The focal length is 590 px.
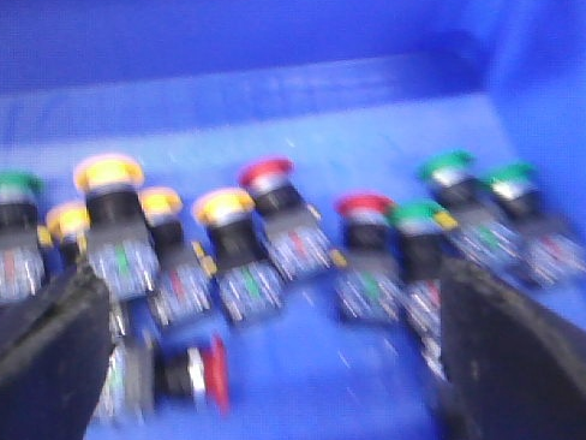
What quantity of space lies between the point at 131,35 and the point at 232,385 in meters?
0.23

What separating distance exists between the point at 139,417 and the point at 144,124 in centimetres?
19.5

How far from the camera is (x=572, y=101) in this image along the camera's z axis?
35.9 cm

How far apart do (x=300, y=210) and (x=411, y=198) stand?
8.5cm

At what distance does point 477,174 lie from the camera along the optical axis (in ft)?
1.36

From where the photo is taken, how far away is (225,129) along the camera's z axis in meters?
0.41

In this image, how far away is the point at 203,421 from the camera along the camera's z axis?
0.33 metres

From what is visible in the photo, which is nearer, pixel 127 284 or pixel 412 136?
pixel 127 284

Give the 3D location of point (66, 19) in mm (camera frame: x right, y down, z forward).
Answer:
(-140, -123, 352)

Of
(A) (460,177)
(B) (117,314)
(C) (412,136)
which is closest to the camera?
(B) (117,314)

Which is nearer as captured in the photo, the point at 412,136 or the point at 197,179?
the point at 197,179

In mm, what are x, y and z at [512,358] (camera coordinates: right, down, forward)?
(32, 20, 90)

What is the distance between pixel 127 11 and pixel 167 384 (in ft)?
0.73

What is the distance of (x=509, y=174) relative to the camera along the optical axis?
38.5 centimetres

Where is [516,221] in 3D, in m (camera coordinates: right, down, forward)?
(0.139, 0.001, 0.376)

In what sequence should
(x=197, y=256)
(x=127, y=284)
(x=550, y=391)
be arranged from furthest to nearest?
(x=197, y=256) → (x=127, y=284) → (x=550, y=391)

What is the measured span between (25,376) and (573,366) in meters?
0.07

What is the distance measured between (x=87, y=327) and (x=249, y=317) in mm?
246

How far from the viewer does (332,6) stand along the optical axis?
1.282ft

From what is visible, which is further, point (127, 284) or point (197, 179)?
point (197, 179)

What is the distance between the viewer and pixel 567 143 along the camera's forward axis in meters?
0.37

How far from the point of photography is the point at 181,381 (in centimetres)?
31.6

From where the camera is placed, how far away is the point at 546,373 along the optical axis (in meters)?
0.08
